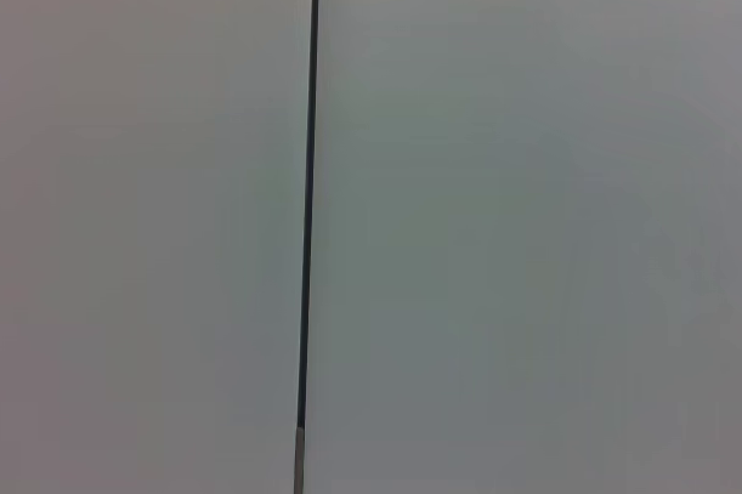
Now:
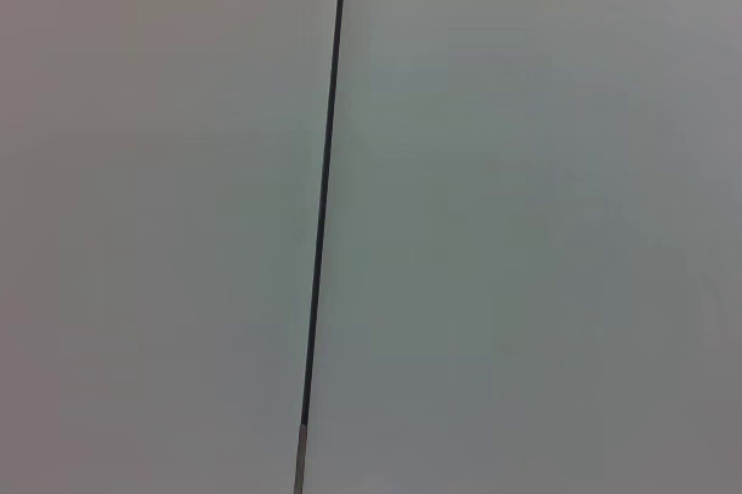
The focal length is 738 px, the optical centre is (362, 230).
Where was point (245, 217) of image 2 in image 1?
[222, 196]
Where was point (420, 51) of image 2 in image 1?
out of view
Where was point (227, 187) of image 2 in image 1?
[199, 162]
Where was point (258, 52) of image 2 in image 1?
[226, 7]
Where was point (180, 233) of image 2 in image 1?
[148, 217]
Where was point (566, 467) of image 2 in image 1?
[595, 457]
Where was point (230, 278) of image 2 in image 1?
[207, 265]
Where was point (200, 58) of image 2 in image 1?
[161, 17]
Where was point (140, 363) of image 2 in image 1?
[109, 367]
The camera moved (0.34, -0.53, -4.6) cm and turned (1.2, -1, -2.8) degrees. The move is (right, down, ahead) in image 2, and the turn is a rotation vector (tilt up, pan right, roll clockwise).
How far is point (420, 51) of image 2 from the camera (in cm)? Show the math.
In image 1: out of view, so can't triangulate
Depth ≈ 42.1 cm
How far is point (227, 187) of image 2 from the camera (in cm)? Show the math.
In image 1: (199, 162)
Lens distortion: small
Without the rotation = (199, 162) rotated by (-1.2, 1, 2.8) degrees = (216, 170)
Disparity in y = 170 − 187 = -17 px
Pixels from centre = 170 − 230 = -60 px
Depth = (focal length × move down − pixels from centre × move ahead) ÷ disparity = (738 × (-0.53) − (-60) × (-4.6)) ÷ (-17) = (-391.14 − 276) ÷ (-17) = -667.14 ÷ (-17) = 39.2 cm
